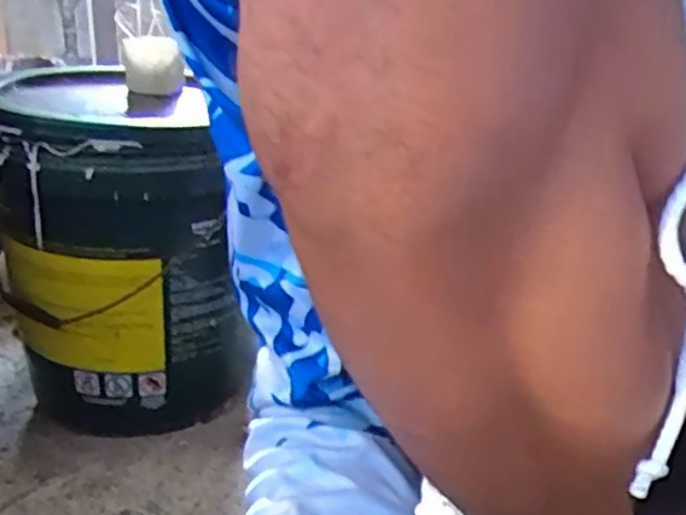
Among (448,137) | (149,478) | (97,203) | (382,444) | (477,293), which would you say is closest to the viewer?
(448,137)

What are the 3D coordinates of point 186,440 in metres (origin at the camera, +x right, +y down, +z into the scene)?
(-0.166, 0.195, 0.753)

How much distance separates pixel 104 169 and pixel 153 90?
0.17 metres

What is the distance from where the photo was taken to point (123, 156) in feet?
2.05

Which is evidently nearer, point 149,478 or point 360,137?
point 360,137

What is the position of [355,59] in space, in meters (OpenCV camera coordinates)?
(0.003, -0.044, 0.156)

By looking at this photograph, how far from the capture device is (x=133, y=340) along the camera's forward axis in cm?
69.4

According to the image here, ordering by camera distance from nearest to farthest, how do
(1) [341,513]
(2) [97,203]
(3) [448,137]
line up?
1. (3) [448,137]
2. (1) [341,513]
3. (2) [97,203]

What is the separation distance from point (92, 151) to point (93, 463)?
324 mm

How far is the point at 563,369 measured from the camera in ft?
0.75

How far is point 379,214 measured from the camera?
0.553ft

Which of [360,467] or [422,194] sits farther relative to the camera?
[360,467]

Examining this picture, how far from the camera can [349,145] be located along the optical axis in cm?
16.2

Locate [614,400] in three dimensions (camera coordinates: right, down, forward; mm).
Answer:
(94, 49, 244)

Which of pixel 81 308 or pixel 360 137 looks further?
pixel 81 308

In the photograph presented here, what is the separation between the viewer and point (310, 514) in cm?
25.8

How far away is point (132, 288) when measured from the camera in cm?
64.8

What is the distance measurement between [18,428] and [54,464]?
100mm

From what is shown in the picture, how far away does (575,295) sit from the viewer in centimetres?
20.7

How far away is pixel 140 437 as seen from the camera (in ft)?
2.50

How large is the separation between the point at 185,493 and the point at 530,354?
51.4 cm

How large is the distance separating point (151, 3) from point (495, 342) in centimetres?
205.2

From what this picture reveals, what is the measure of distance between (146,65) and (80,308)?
0.920ft
